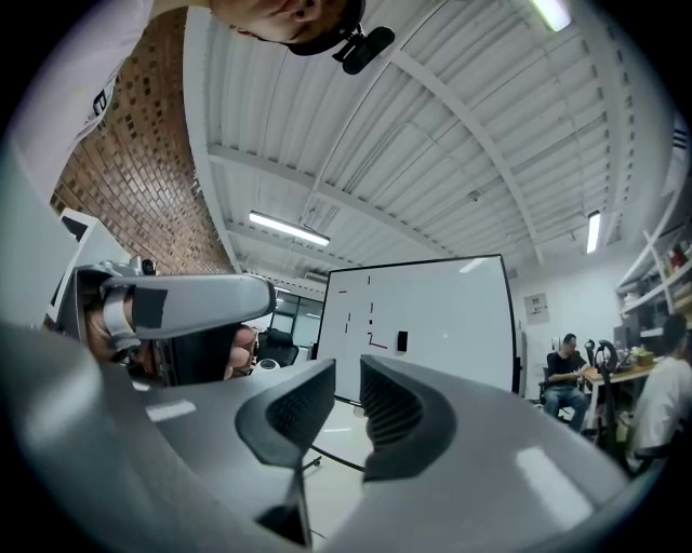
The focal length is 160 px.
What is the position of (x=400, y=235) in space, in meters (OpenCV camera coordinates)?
(0.820, -0.632, 2.405)

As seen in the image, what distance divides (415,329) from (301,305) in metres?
4.008

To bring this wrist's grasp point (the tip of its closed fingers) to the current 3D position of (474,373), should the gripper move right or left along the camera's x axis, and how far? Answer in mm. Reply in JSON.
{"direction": "right", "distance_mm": 634}

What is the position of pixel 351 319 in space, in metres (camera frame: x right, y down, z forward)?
(0.031, 0.284, 1.073)

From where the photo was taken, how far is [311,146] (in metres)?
1.441

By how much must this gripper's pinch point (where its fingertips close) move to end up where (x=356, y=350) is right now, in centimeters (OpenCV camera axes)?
(6.3, 41.1, 86.7)

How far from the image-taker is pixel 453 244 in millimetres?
2665

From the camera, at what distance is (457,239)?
249.8cm

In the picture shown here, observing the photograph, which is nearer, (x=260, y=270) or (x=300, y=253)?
(x=300, y=253)

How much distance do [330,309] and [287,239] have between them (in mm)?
2584

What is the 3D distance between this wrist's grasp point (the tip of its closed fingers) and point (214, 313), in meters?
0.079

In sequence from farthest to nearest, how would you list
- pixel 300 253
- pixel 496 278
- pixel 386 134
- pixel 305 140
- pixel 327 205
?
pixel 300 253 > pixel 327 205 > pixel 305 140 > pixel 386 134 > pixel 496 278

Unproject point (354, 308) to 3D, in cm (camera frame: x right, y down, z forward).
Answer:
(4.6, 21.5, 109.9)

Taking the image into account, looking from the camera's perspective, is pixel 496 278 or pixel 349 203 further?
pixel 349 203

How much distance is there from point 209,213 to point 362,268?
7.895 feet

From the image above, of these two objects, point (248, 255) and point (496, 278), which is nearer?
point (496, 278)

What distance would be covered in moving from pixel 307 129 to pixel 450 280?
1831 millimetres

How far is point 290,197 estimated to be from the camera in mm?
2171

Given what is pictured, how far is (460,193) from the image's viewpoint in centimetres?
168.0

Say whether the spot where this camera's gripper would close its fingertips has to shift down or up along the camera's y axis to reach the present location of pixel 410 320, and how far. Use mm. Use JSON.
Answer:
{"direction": "down", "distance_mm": 197}

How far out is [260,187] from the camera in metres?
2.009

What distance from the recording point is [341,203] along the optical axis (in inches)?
76.97

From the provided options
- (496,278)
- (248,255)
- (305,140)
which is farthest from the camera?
(248,255)

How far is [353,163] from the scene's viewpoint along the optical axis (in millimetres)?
1596

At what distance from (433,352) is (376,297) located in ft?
1.541

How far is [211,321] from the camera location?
0.061m

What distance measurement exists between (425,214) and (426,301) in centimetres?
177.3
